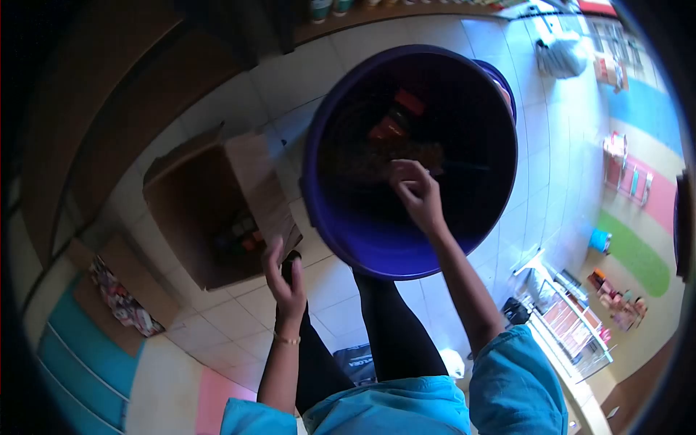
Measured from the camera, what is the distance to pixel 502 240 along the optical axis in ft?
3.897

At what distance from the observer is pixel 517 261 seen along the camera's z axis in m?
1.408

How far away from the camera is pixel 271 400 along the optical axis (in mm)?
278

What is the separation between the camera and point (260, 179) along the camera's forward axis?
489mm

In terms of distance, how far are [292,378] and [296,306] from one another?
0.452 feet

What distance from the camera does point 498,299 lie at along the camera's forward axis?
5.240 ft

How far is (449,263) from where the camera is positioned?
1.038 ft

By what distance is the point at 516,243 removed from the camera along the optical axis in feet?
4.180

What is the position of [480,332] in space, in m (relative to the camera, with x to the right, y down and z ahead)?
(0.202, 0.165, 0.272)

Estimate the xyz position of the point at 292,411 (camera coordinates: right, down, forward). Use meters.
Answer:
(-0.101, 0.331, 0.282)

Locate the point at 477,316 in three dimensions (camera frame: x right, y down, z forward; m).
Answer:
(0.195, 0.139, 0.280)

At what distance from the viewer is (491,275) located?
1.375 metres

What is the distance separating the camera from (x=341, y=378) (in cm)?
50.6
